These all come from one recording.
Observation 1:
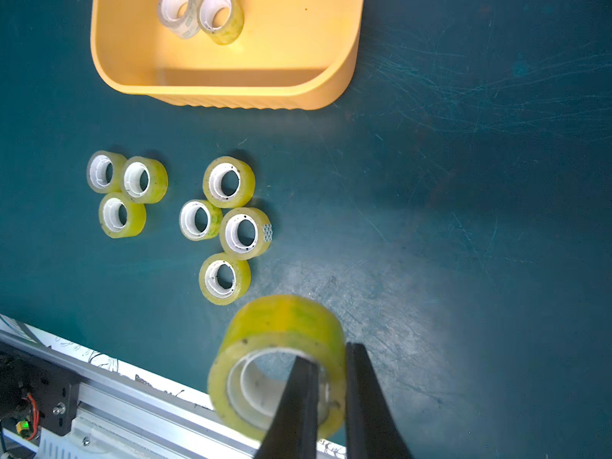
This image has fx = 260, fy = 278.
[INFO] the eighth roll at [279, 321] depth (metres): 0.083
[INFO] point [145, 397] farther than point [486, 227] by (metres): 0.101
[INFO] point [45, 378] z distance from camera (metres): 0.341
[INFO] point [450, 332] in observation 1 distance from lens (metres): 0.219
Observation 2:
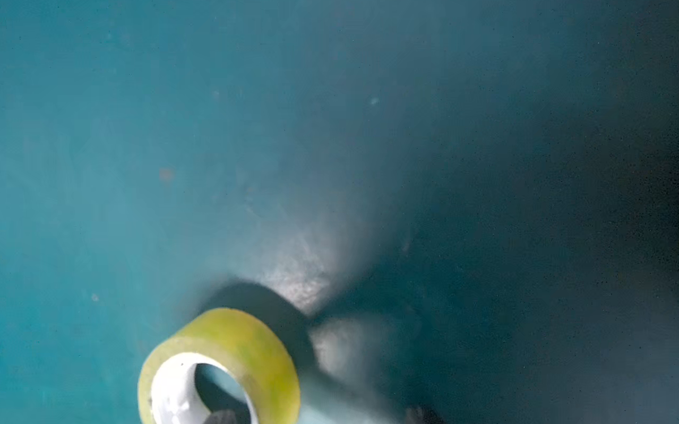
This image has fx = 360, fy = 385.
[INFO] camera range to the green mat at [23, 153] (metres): 0.119
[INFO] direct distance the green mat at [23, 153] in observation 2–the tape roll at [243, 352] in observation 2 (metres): 0.107
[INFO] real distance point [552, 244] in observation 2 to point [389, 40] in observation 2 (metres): 0.056
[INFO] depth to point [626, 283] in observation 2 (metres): 0.080
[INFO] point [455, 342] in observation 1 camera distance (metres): 0.218
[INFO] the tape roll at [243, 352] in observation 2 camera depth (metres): 0.088
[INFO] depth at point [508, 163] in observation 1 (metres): 0.204
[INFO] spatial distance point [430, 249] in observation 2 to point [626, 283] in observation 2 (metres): 0.040
